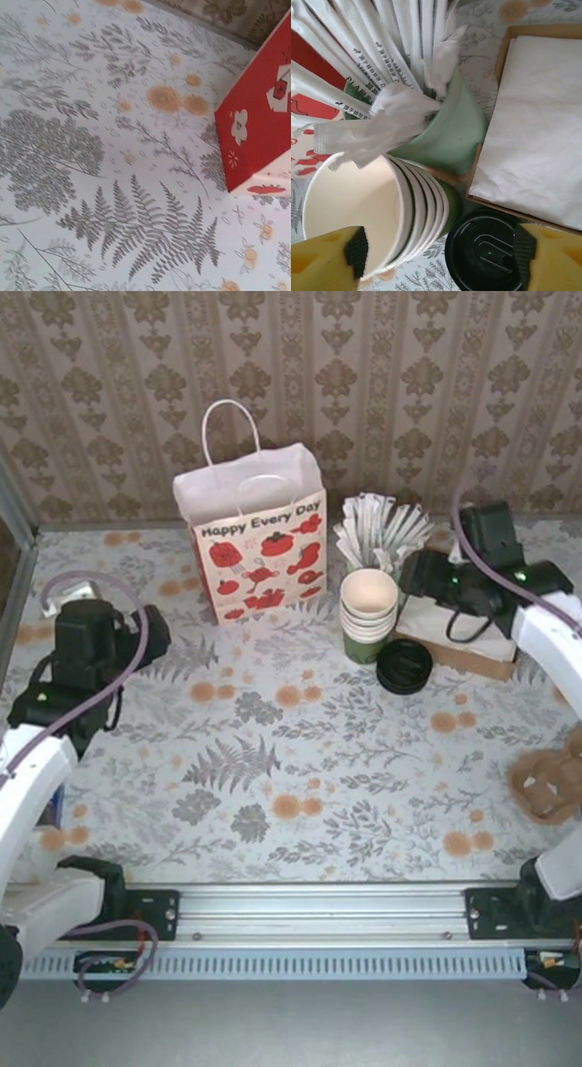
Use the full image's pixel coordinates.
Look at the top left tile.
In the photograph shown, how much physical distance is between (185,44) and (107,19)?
11.1 centimetres

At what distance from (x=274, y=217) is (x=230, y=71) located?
0.205 meters

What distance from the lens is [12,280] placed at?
0.879ft

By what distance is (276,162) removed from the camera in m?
0.286

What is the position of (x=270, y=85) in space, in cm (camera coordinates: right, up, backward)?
(11.0, 5.3, -29.2)

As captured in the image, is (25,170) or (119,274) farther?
(25,170)

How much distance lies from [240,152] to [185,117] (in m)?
0.086

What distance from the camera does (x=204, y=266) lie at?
31.5 centimetres

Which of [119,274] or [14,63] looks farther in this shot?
[14,63]

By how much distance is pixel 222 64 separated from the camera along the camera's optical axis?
1.504 ft

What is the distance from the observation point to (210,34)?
48.4 cm

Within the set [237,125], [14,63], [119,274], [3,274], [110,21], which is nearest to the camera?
[3,274]

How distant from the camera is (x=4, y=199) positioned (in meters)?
0.298

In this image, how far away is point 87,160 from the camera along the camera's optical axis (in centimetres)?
33.7

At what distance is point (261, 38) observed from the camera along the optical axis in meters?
0.520

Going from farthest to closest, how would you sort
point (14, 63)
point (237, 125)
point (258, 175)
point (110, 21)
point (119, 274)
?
point (110, 21) → point (14, 63) → point (237, 125) → point (258, 175) → point (119, 274)

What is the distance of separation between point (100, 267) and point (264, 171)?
0.560 ft

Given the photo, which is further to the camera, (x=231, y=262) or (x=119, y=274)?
(x=231, y=262)

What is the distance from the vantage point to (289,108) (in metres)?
0.265

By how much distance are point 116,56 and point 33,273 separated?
265 millimetres

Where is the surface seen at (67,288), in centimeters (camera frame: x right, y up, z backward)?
(-6.6, -12.0, -27.5)

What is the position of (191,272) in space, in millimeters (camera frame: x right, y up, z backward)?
(43, -119, -309)

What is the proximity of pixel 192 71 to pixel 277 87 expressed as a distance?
0.562ft
